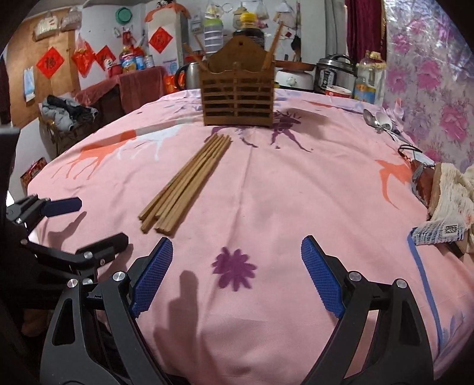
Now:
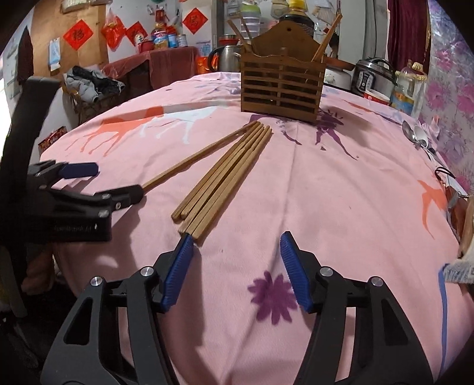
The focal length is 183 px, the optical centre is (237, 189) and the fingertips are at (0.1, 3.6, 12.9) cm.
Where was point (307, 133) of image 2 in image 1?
[263, 136]
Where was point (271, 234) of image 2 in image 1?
[229, 221]
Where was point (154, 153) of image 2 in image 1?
[131, 172]
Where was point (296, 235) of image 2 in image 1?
[251, 220]
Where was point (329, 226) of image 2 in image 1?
[282, 209]
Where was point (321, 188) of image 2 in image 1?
[274, 180]
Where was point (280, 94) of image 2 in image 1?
[237, 104]
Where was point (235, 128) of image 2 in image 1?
[199, 142]
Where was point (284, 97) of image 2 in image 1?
[241, 107]
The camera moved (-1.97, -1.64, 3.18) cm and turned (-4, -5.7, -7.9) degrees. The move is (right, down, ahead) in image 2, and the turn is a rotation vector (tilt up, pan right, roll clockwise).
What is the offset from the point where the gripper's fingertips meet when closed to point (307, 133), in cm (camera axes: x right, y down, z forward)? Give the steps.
Same point in image 1: (263, 136)
Lens distortion: too large to triangulate
Estimated depth ≈ 25.6 cm
Right of the camera ≈ 10.7 cm
Down from the camera ≈ -8.6 cm
From the fingertips = (right, down, depth) - fingertips = (10.7, -8.6, 25.6) - (0.1, 3.6, 12.9) = (10.6, -12.2, 12.7) cm
Would the fingertips close on that exact spot? no
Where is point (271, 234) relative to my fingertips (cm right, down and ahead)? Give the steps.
Same point in image 1: (229, 221)
Lens distortion: too large to triangulate
Estimated depth ≈ 13.1 cm
Right of the camera ≈ 2.5 cm
Down from the camera ≈ 3.4 cm
From the fingertips = (right, down, depth) - fingertips = (2.5, 3.4, 13.1) - (0.1, 3.6, 12.9) = (2.4, -0.2, 0.2) cm
Would the fingertips close on that exact spot? maybe
